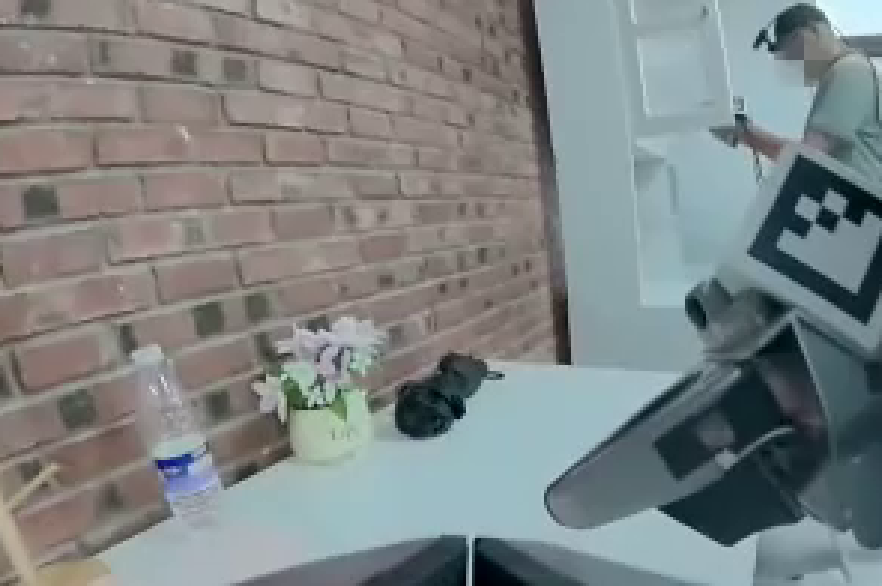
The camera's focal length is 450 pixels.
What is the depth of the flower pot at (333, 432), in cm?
66.1
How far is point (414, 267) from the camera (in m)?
0.929
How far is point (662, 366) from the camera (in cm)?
139.4
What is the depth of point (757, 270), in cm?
14.4
